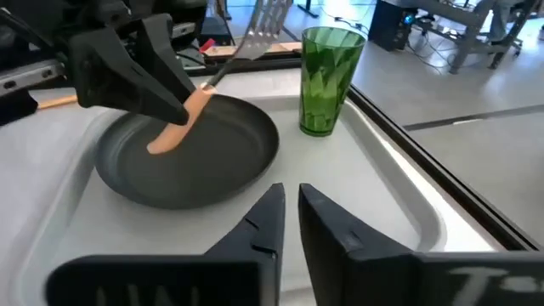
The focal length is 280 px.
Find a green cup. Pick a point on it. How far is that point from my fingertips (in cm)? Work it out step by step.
Where the fingertips would meet: at (297, 198), depth ≈ 10.9 cm
Green cup: at (329, 47), depth ≈ 37.1 cm
Forward = object depth - fingertip depth = 37.1 - 10.9 = 26.2 cm
Right of the fingertips ≈ 6.9 cm
Down from the fingertips ≈ -15.9 cm
Total distance = √(forward² + right² + down²) = √(26.2² + 6.9² + (-15.9)²) = 31.4 cm
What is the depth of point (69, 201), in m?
0.33
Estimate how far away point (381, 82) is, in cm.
259.0
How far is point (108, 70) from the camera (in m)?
0.17
